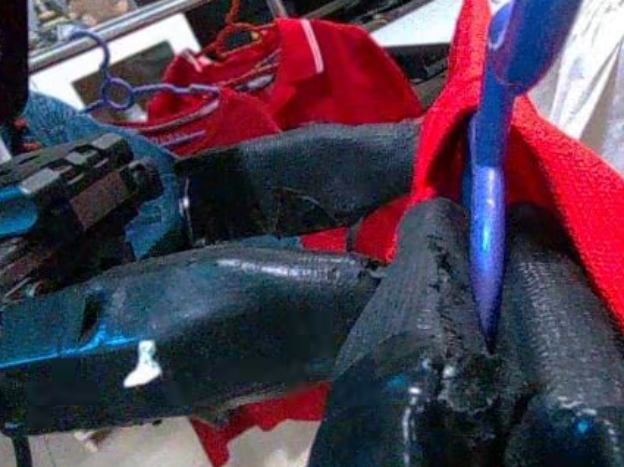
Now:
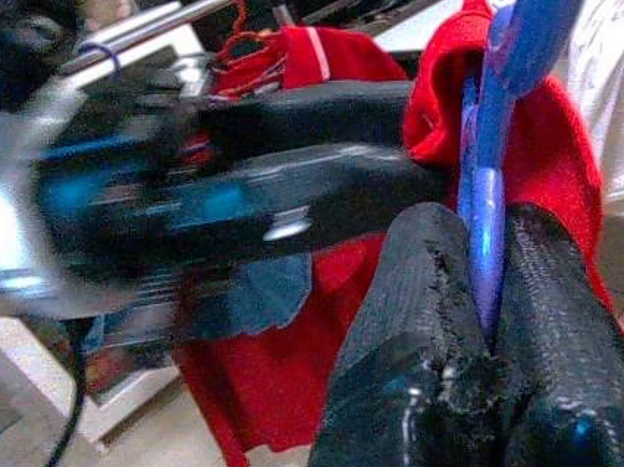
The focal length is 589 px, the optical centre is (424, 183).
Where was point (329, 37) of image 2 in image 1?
[323, 29]
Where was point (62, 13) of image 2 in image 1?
moved
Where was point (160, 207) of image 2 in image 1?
moved
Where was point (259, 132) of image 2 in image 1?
moved
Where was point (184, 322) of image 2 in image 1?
moved
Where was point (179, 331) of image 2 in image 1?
moved
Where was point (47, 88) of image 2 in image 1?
moved
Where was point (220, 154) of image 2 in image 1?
moved
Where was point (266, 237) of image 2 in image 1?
moved
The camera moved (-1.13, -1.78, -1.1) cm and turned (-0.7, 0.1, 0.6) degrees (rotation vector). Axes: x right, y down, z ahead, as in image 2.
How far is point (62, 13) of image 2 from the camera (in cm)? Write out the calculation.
In image 1: it moved, so can't triangulate
Depth ≈ 14.5 cm
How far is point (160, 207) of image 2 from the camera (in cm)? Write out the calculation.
In image 1: it moved, so can't triangulate
Depth ≈ 13.4 cm
